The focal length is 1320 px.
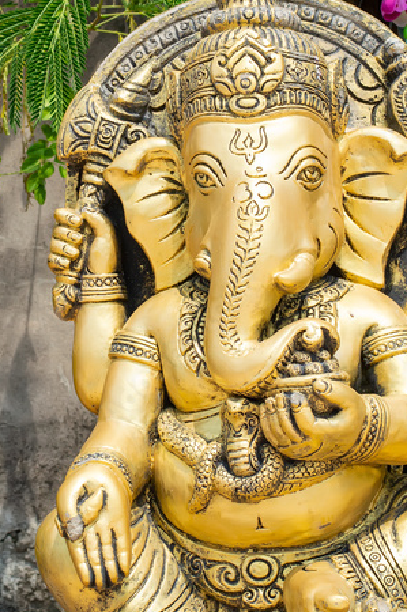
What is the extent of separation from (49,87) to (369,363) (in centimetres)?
81

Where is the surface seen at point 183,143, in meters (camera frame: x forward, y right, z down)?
(1.84, -0.03, -0.23)

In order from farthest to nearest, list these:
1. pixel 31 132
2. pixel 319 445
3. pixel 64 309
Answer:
pixel 31 132
pixel 64 309
pixel 319 445

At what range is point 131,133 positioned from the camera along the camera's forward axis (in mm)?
1927

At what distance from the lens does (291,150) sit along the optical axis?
5.75 ft

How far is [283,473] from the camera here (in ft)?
5.58

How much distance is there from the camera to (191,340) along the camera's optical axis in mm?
1795

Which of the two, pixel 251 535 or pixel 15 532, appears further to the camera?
pixel 15 532

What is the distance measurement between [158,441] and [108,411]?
8cm

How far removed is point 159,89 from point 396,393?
57 centimetres

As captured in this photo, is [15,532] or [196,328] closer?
[196,328]

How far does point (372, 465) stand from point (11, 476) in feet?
4.01

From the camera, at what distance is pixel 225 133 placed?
1.77 m

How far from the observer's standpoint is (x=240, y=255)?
1714mm

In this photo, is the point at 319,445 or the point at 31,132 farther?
the point at 31,132

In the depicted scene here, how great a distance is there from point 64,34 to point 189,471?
909 mm

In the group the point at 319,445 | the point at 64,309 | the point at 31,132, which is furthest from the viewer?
the point at 31,132

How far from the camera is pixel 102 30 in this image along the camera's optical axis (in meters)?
2.74

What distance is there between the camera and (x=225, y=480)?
172 cm

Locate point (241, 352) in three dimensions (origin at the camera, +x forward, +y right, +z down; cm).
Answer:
(169, 5, 6)

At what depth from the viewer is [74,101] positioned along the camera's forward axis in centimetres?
194

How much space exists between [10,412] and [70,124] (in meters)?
1.01

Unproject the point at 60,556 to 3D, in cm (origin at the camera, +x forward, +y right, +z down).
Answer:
(169, -18, 31)
